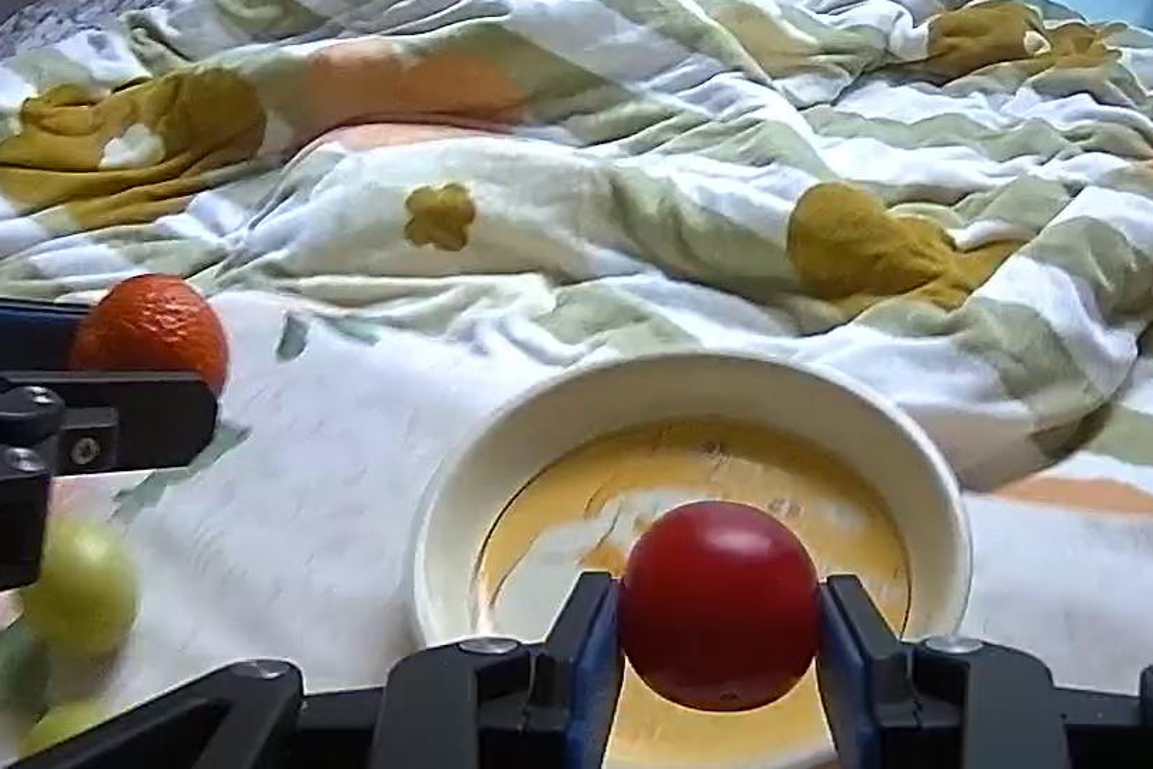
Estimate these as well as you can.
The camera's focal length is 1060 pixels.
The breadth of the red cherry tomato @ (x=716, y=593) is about 2.5 cm.
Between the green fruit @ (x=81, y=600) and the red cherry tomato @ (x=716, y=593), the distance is 31.9 cm.
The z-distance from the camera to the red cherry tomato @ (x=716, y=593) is 13.0 cm.
